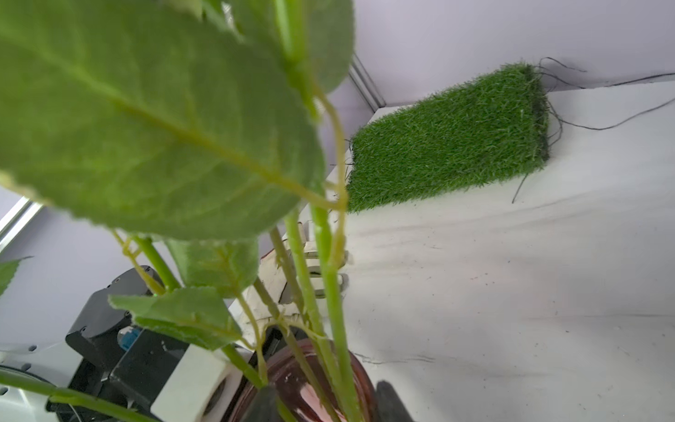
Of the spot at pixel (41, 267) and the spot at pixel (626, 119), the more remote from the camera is the spot at pixel (41, 267).
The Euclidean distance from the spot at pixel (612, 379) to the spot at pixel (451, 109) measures 0.360 m.
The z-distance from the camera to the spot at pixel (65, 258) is 0.554 m.
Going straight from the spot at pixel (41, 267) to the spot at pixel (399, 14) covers 0.782 m.
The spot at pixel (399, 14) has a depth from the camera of 0.585 m.
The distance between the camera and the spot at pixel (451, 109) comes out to 0.486 m.
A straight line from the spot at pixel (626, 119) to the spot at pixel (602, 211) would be 0.123 m long.
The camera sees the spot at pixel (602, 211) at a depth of 0.329 m.
